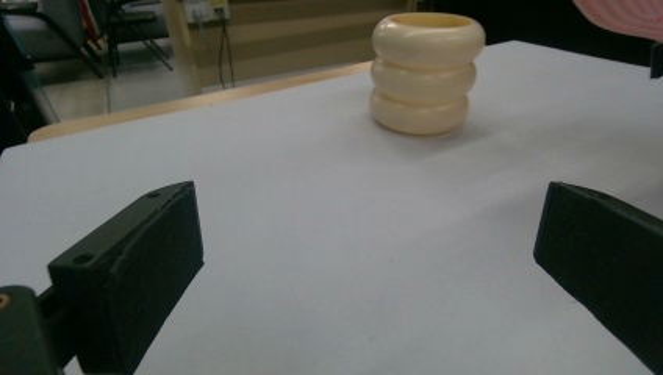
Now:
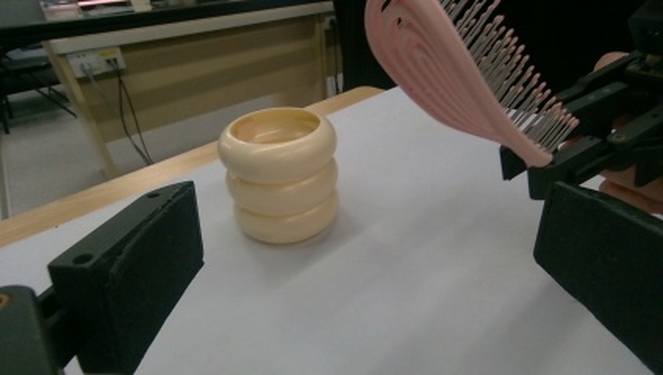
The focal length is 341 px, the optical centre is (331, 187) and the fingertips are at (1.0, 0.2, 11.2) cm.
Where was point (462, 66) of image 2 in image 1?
out of view
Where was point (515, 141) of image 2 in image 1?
out of view
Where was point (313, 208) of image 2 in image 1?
[446, 105]
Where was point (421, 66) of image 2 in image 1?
out of view
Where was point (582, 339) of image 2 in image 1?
out of view
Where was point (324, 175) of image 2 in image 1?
[464, 73]
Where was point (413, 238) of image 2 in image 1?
[539, 145]
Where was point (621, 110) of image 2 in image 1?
out of view
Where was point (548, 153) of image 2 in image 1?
out of view
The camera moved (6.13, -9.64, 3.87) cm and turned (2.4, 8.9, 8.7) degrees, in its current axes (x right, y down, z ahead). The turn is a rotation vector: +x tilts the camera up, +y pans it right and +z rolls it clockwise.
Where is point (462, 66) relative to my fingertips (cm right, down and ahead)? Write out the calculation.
In image 1: out of view, so can't triangulate
Estimated depth ≈ 12.1 cm
Right of the camera = (x − centre x) × depth / focal length = (462 − 331) × 12.1 / 341 = 4.6 cm
Down from the camera = (y − centre y) × depth / focal length = (66 − 187) × 12.1 / 341 = -4.3 cm
From the fingertips = (right, down, depth) − fingertips = (4.6, -4.3, 12.1) − (1.0, 0.2, 11.2) = (3.6, -4.5, 0.9) cm
Would the fingertips close on that exact spot? no
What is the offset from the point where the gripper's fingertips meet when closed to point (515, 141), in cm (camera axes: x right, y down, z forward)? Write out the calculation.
In image 1: out of view, so can't triangulate
Estimated depth ≈ 13.8 cm
Right of the camera = (x − centre x) × depth / focal length = (515 − 331) × 13.8 / 341 = 7.4 cm
Down from the camera = (y − centre y) × depth / focal length = (141 − 187) × 13.8 / 341 = -1.9 cm
From the fingertips = (right, down, depth) − fingertips = (7.4, -1.9, 13.8) − (1.0, 0.2, 11.2) = (6.4, -2.1, 2.6) cm
Would the fingertips close on that exact spot? no
